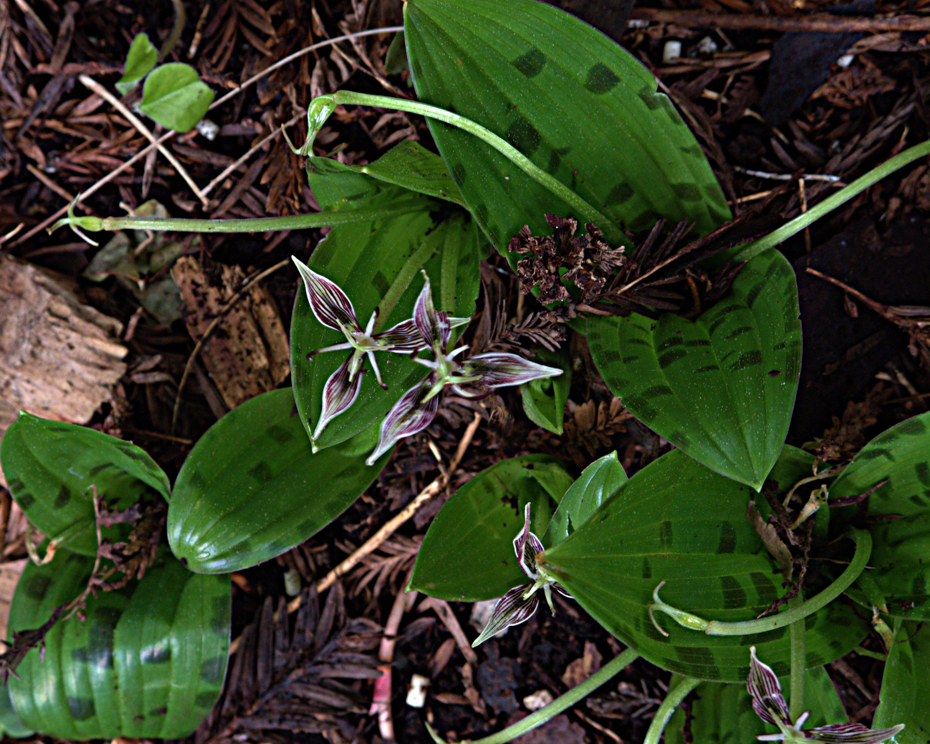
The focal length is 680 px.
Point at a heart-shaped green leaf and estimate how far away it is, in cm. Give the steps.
Position in the image: (693, 567)
Endpoints: (590, 520), (838, 657)
Size in pixels = √((838 - 590)² + (657 - 520)²) = 283 px
Real size ≈ 4.7 cm
Depth = focal length × real size / size in pixels = 680 × 4.7 / 283 = 11.3 cm
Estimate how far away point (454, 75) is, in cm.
11.6
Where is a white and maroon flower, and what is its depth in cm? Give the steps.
Position in the image: (449, 374)
Endpoints: (367, 459), (516, 355)
Size in pixels = √((516 - 367)² + (459 - 355)²) = 182 px
Real size ≈ 3.2 cm
Depth = focal length × real size / size in pixels = 680 × 3.2 / 182 = 12.0 cm
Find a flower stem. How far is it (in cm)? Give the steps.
Position in the image: (230, 222)
Endpoints: (48, 231), (422, 206)
Size in pixels = √((422 - 48)² + (231 - 206)²) = 375 px
Real size ≈ 6.6 cm
Depth = focal length × real size / size in pixels = 680 × 6.6 / 375 = 12.0 cm
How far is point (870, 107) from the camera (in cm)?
14.9
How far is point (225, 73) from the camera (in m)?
0.168
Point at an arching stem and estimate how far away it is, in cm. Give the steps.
Position in the image: (471, 126)
Endpoints: (320, 96), (630, 244)
Size in pixels = √((630 - 320)² + (244 - 96)²) = 344 px
Real size ≈ 5.8 cm
Depth = focal length × real size / size in pixels = 680 × 5.8 / 344 = 11.5 cm
